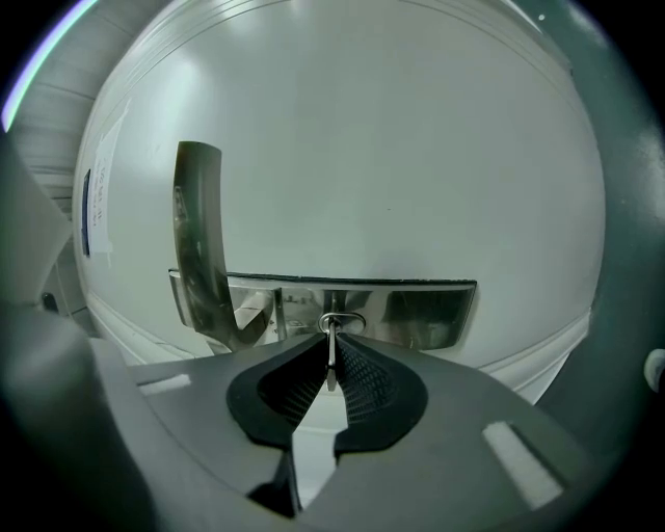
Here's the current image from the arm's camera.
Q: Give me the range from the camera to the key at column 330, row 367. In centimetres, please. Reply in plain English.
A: It's about 9.8 cm away.
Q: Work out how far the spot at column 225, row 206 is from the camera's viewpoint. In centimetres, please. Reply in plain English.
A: Looks like 10.7 cm.
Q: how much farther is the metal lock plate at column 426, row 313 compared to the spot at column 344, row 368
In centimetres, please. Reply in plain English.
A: The gap is 3.7 cm.
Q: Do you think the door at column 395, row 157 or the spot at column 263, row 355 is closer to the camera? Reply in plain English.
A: It's the spot at column 263, row 355.
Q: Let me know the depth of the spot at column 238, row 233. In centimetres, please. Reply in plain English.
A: Depth: 11.3 cm.
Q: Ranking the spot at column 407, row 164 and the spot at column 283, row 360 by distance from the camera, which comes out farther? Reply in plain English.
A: The spot at column 407, row 164 is further away.
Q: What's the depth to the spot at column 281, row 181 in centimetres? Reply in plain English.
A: It's about 10.2 cm away.
